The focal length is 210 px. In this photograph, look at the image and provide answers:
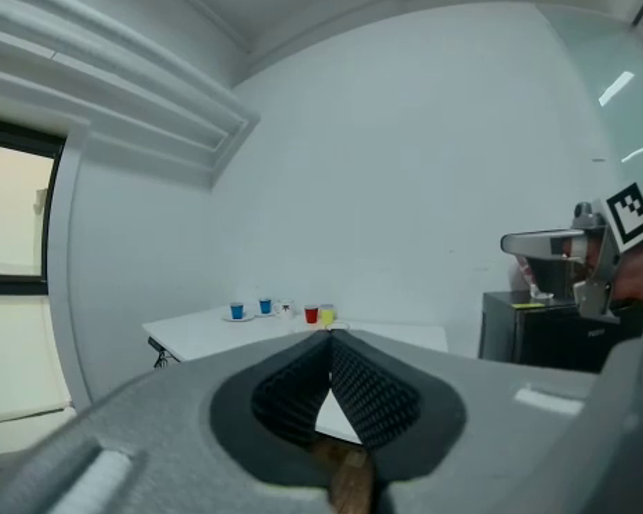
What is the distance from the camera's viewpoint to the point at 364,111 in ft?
3.028

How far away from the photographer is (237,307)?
3.373 feet

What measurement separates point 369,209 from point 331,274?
1.222 ft

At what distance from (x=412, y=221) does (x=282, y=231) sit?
705mm

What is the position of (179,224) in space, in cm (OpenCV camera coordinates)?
(-101.3, -20.9, 131.5)

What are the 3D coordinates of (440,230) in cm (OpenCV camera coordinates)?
(50.3, -10.6, 79.9)

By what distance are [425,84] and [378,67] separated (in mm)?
312

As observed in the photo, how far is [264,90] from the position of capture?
126.1 cm

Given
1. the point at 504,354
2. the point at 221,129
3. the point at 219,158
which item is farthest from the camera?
the point at 219,158

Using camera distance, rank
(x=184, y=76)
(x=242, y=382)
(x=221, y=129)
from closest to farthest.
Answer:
(x=242, y=382) → (x=184, y=76) → (x=221, y=129)

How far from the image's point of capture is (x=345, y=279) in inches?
39.81

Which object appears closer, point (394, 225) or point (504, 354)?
point (504, 354)

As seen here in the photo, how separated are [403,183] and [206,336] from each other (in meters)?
1.091

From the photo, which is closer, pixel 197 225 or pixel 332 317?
pixel 332 317

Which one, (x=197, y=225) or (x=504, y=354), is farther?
(x=197, y=225)

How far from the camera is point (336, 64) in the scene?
0.984 meters

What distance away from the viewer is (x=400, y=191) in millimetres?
869

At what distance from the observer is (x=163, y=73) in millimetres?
725

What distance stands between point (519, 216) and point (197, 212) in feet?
6.345

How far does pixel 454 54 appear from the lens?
66.7cm

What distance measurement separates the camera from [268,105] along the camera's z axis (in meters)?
1.235

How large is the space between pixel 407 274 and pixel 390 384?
88.1cm

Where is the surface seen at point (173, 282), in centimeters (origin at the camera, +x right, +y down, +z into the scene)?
(-101.2, 19.5, 127.9)
